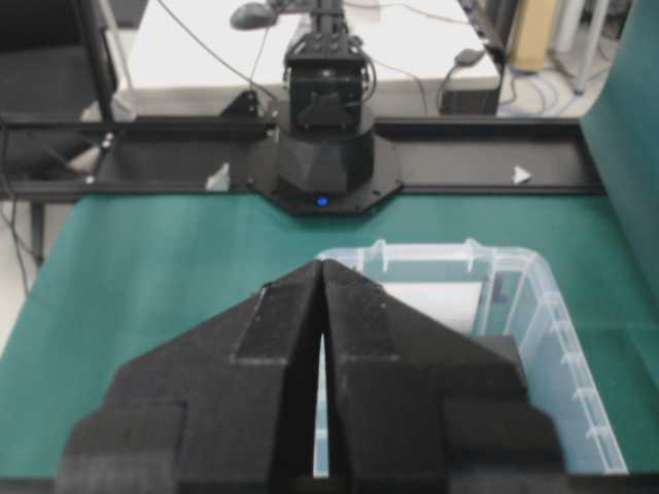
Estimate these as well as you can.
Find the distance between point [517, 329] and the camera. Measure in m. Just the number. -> 0.544
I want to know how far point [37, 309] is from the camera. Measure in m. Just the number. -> 0.674
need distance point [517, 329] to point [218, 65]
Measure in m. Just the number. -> 0.739
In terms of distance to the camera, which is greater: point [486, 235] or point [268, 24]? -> point [268, 24]
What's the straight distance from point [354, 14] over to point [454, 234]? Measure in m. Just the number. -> 0.652
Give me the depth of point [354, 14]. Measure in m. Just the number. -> 1.242
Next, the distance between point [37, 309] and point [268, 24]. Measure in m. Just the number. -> 0.727
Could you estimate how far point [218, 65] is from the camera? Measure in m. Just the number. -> 1.091
